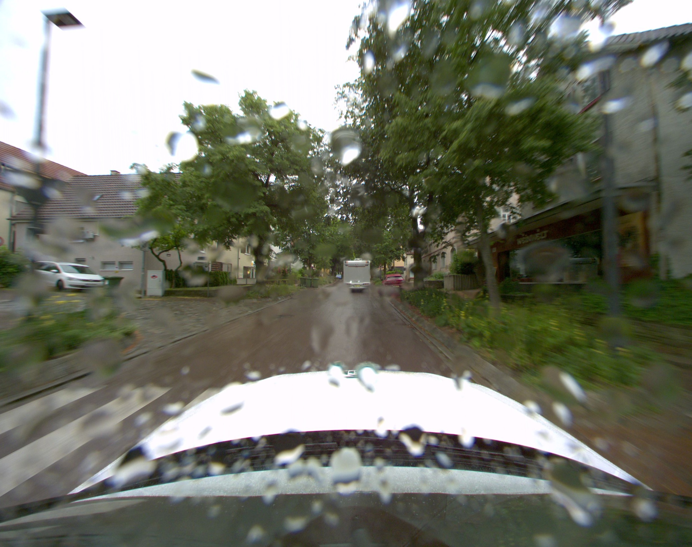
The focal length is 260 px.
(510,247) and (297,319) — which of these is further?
(510,247)

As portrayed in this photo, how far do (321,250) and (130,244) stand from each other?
1839 centimetres

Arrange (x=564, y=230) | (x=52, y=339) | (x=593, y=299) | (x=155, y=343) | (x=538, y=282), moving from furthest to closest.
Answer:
(x=538, y=282) → (x=564, y=230) → (x=593, y=299) → (x=155, y=343) → (x=52, y=339)

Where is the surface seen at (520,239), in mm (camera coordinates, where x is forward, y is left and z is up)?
(13516, -8874, 1674)

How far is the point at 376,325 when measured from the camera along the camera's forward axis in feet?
25.6

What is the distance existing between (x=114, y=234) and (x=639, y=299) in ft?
73.1

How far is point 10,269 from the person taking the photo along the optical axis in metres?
13.9

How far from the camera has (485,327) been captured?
4.75 m

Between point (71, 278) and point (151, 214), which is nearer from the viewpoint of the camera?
point (151, 214)

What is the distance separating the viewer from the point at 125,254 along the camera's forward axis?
59.7 ft

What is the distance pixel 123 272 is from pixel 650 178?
88.5 ft

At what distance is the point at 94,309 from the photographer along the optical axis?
637 cm

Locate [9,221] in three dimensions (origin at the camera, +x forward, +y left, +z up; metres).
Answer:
(22.05, 29.09, 4.27)

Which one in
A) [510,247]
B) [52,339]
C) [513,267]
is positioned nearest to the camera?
[52,339]

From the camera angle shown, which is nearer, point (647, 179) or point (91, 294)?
point (647, 179)

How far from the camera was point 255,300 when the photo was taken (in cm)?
1419

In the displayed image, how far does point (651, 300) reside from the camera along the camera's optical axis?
235 inches

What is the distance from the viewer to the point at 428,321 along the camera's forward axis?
742 centimetres

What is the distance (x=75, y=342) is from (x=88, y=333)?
1.27 feet

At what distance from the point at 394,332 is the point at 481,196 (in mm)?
3883

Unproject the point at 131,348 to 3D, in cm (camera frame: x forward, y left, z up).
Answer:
(545, 462, -159)

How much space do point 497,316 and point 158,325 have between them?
30.6ft

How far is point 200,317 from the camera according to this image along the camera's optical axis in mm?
9358
